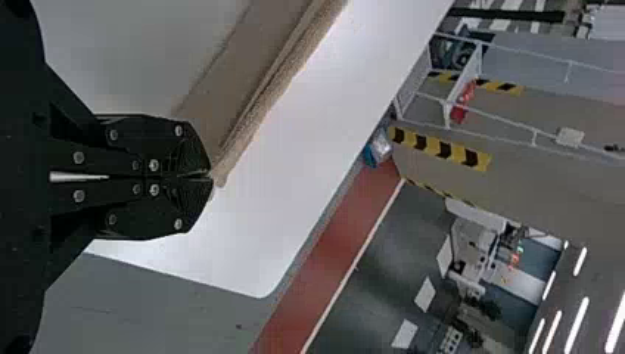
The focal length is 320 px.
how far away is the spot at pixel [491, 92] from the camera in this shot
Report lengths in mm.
Close to 2400mm.
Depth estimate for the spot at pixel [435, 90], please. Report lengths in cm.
About 259cm from the camera.
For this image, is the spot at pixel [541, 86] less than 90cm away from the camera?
no
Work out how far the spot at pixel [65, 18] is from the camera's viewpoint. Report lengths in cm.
It's roughly 27cm from the lens.
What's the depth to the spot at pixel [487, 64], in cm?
Roughly 259cm.
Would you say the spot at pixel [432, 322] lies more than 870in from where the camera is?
no
